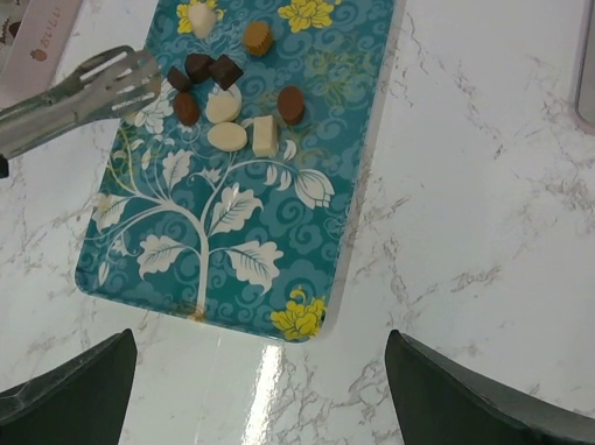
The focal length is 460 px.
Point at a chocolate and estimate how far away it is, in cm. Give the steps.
Position in the image: (225, 72)
Opposite edges: (214, 62), (234, 82)
Apparent span = √((234 - 214)² + (82 - 62)²) = 28 px
True span ≈ 2.9 cm
Depth = focal length · true span / apparent span = 460 · 2.9 / 28 = 47.6 cm
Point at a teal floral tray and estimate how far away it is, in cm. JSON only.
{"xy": [210, 235], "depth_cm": 43.5}
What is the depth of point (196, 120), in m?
0.469
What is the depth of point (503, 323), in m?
0.339
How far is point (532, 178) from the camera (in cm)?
35.3
